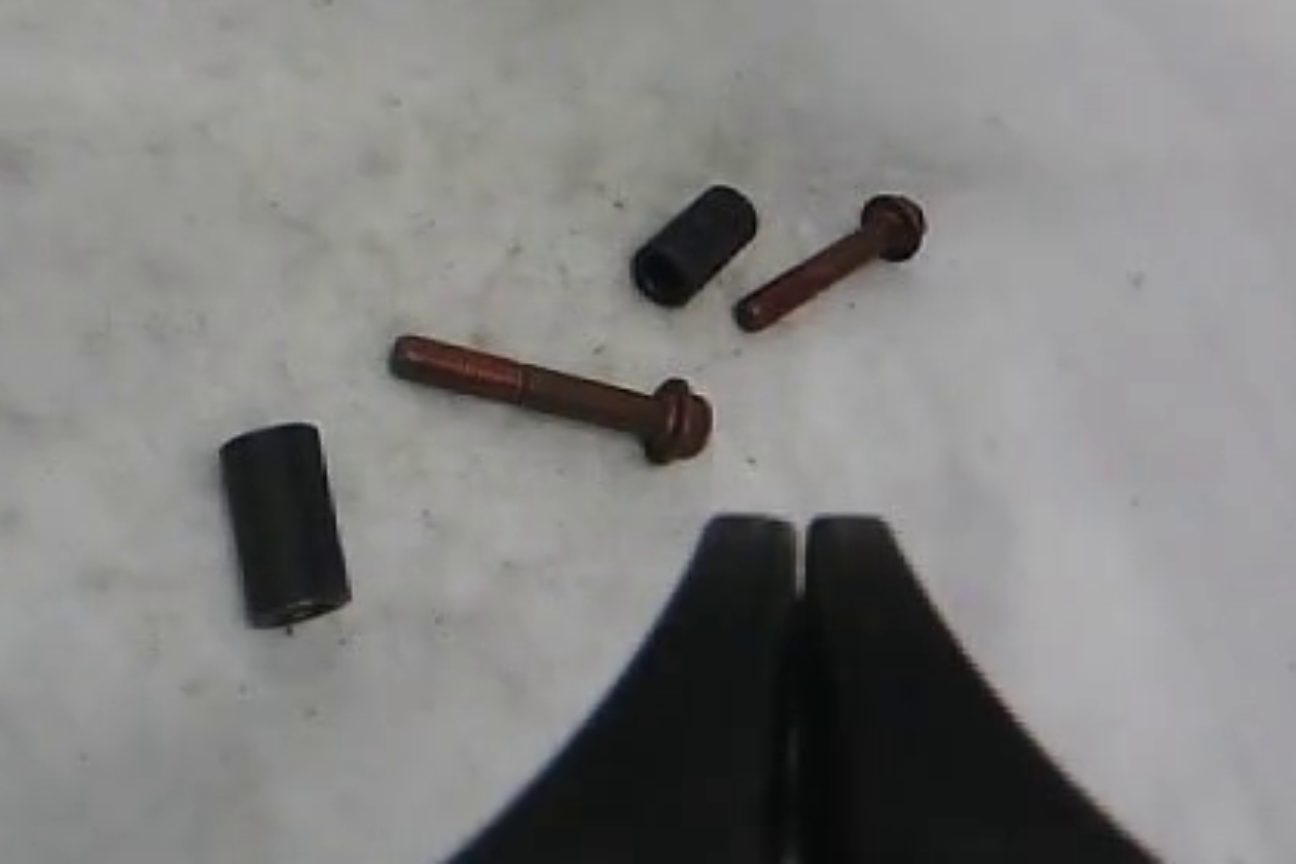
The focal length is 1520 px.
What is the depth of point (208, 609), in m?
0.276
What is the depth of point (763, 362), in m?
0.395
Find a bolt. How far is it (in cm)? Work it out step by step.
Position in the image: (668, 421)
Endpoints: (393, 375), (709, 428)
Span in the image = √((709 - 393)² + (428 - 375)²) = 320 px
Real span ≈ 7.4 cm
Distance from the camera = focal length × real span / span in the image = 1520 × 7.4 / 320 = 35.1 cm
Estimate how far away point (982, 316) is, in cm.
46.5
